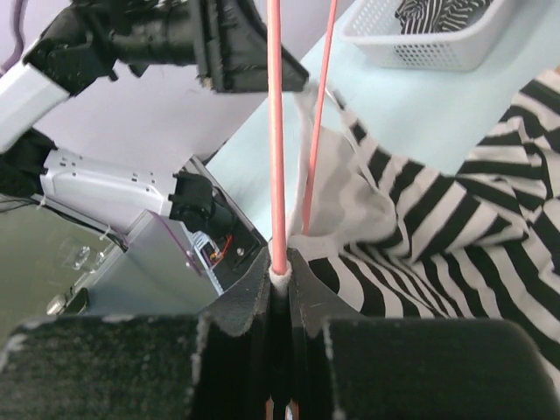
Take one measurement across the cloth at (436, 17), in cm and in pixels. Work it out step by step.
Physical span ≈ 14.8 cm
Endpoints: (395, 17), (473, 17)
Span in pixels = 473 − 395 = 78 px
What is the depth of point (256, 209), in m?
0.68
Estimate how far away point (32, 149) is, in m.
0.50
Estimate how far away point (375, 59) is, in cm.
63.9
